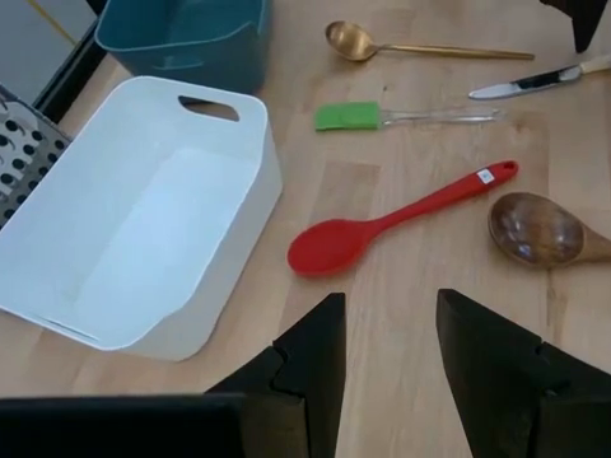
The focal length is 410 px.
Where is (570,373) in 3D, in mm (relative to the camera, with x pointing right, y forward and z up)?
(41, 58, -22)

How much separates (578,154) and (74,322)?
428mm

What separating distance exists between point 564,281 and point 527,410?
26.7 centimetres

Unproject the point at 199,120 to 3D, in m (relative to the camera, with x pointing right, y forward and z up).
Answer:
(-0.089, 0.362, 0.092)

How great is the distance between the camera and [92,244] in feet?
1.155

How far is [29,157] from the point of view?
0.309 meters

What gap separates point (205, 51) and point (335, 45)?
130 mm

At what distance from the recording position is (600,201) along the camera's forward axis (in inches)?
11.72

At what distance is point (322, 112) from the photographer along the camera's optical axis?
0.396m

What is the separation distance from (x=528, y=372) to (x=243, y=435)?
46 mm

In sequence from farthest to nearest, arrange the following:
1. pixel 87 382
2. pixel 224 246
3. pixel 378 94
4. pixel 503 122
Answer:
pixel 378 94, pixel 503 122, pixel 87 382, pixel 224 246

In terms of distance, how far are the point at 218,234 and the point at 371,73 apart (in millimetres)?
221

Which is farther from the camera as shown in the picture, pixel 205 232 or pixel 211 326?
pixel 205 232

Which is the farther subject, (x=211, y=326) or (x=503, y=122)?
(x=503, y=122)

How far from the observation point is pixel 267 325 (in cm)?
31.0

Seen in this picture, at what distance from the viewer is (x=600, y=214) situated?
29.3 centimetres

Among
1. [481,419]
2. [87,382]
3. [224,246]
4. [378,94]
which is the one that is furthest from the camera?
[378,94]

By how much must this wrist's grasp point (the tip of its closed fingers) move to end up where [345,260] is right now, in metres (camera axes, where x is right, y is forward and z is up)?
(0.009, 0.201, -0.003)

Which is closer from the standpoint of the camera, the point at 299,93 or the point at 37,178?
the point at 37,178

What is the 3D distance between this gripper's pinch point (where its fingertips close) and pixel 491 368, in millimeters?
40

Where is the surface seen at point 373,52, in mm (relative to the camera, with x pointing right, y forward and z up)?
(71, 422, 182)

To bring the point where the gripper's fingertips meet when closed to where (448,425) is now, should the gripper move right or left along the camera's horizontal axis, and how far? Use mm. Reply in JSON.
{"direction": "right", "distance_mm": 69}

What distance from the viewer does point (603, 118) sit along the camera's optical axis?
0.332m

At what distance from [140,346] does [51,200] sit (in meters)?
0.139

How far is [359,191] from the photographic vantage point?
0.349m

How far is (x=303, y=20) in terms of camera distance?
472 mm

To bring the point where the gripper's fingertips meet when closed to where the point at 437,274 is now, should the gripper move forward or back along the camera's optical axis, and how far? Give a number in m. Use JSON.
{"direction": "forward", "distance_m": 0.193}
